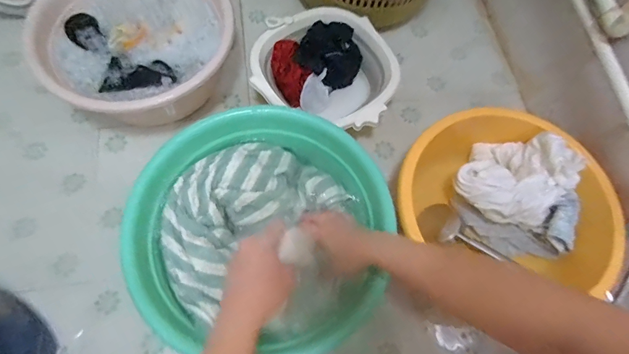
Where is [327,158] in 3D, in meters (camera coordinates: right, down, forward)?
(0.022, -0.031, 0.625)

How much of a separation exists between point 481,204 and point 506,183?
0.165 feet

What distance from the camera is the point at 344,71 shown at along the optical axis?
2.495 feet

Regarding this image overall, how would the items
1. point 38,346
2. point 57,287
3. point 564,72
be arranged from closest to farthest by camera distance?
1. point 38,346
2. point 57,287
3. point 564,72

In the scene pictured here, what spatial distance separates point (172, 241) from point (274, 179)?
17.6 centimetres

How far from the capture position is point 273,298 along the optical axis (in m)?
0.386

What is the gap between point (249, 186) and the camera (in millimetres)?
579

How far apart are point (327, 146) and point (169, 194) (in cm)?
25.9

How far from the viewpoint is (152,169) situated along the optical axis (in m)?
0.565

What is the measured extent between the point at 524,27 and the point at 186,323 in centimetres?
83.3

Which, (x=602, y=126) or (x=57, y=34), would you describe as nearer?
(x=602, y=126)

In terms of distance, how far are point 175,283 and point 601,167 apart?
2.271 feet

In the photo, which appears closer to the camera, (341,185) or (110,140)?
(341,185)

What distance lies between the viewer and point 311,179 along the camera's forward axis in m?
0.606

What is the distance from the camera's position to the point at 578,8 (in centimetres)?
61.4

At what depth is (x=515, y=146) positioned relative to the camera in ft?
2.129

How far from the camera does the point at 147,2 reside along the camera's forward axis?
72.6cm

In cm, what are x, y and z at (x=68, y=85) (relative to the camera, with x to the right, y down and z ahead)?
(-42.9, -15.9, 64.9)

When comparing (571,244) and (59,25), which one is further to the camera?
(59,25)

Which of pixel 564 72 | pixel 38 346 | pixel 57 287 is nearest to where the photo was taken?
pixel 38 346

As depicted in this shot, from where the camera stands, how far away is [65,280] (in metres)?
0.628

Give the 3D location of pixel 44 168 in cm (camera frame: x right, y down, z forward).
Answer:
(-50.0, -1.7, 68.8)

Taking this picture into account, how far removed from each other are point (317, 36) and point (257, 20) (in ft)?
0.590
